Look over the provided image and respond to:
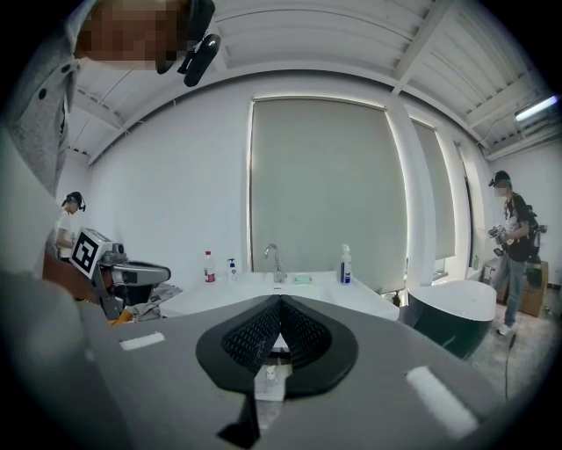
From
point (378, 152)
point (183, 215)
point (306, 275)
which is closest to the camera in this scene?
point (306, 275)

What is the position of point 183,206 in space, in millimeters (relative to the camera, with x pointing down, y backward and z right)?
(-170, -949, -807)

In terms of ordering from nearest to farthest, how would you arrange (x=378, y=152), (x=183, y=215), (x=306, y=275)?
(x=306, y=275) → (x=183, y=215) → (x=378, y=152)

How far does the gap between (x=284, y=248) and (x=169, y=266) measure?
1028mm

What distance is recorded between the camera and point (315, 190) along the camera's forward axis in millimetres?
1081

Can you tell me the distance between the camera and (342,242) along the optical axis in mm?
1065

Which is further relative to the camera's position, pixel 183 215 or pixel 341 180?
pixel 341 180

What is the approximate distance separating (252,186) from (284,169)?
31.4cm

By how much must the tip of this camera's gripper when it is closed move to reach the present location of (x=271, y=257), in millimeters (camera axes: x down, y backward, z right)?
(202, -987, -68)

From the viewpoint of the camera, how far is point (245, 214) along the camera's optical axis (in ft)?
3.397

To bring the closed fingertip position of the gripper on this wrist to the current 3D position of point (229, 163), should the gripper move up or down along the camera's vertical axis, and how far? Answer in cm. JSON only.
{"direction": "up", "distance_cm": 55.3}

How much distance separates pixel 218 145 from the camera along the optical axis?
0.960 metres

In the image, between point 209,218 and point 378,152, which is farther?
point 378,152

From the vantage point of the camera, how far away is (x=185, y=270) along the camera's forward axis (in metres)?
0.932

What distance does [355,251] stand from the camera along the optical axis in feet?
3.472

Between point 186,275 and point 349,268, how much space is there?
1.215 metres

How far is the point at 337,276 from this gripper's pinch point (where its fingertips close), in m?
0.854

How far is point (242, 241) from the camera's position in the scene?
0.969 metres

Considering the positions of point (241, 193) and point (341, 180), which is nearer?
point (241, 193)

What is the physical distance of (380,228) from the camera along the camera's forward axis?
105.1 centimetres

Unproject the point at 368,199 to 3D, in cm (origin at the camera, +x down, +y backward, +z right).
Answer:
(-25.7, -105.9, 79.1)

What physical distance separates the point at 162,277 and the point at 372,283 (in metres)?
1.444

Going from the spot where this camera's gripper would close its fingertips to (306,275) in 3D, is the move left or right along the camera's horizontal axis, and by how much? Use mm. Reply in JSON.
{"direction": "right", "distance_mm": 182}

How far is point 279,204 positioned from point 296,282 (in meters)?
0.627

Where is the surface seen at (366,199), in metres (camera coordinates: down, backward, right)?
(-0.256, -1.060, 0.772)

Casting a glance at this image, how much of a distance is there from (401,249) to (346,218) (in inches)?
27.57

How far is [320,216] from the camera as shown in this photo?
1.077m
